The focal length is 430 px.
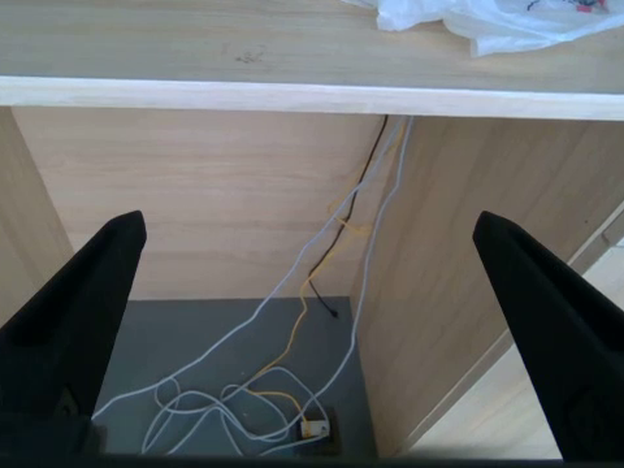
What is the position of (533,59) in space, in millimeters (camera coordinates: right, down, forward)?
(146, -115, 301)

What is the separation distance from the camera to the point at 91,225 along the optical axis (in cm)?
100.0

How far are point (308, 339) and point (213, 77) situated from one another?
1.042 metres

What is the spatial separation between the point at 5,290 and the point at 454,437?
2.816ft

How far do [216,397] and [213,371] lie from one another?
68 mm

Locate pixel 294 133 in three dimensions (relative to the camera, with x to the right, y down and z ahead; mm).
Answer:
(-33, -199, 875)

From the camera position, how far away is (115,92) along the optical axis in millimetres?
228

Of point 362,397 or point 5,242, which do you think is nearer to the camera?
point 5,242

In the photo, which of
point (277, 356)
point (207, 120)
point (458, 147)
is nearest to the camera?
point (458, 147)

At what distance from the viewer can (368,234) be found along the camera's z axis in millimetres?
1108

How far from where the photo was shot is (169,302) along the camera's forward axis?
1.236 metres

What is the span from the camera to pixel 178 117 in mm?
832

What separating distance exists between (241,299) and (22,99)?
3.528 feet

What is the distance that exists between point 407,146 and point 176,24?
0.630 m

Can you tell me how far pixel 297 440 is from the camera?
1.048 metres

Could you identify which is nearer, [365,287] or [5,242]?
[5,242]

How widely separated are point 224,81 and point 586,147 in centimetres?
37.9

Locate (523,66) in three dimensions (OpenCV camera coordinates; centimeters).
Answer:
(13.5, -10.7, 29.0)

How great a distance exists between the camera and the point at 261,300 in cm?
126.9

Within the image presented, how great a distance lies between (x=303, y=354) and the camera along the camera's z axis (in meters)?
1.181

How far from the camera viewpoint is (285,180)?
959mm

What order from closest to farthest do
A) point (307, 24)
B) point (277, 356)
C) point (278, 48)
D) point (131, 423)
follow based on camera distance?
point (278, 48), point (307, 24), point (131, 423), point (277, 356)

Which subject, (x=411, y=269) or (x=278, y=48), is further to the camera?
(x=411, y=269)
